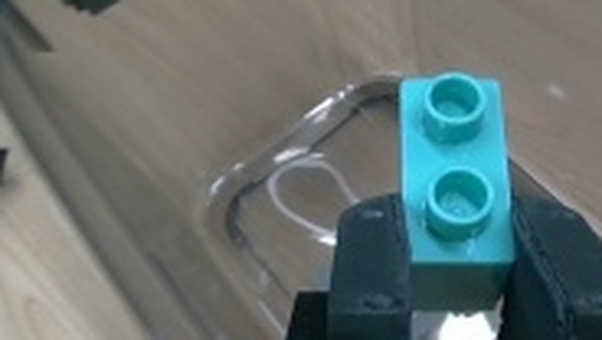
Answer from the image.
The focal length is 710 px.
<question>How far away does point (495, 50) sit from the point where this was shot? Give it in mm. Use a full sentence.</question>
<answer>From where the picture was taken, point (495, 50) is about 285 millimetres away.</answer>
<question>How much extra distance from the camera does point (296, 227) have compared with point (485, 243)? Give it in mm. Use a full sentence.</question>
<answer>Along the depth axis, point (296, 227) lies beyond point (485, 243) by 217 millimetres.</answer>
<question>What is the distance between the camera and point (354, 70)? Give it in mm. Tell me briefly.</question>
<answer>Point (354, 70) is at a depth of 350 millimetres.</answer>
